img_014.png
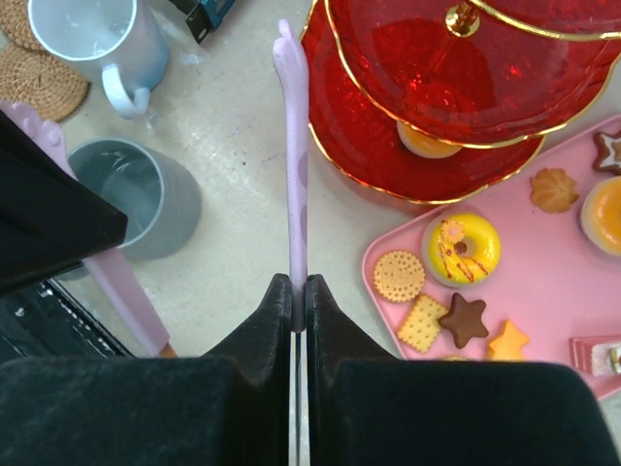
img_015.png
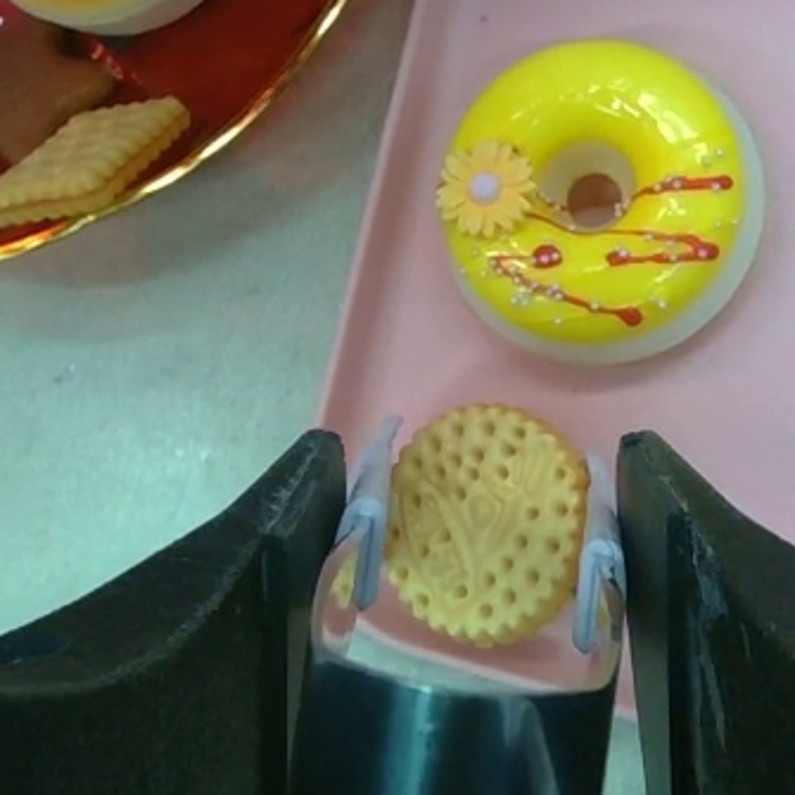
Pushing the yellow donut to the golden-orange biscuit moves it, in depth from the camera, closer
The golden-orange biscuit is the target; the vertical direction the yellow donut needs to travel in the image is down.
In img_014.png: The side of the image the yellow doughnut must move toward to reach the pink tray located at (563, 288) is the right.
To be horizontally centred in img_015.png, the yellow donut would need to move left.
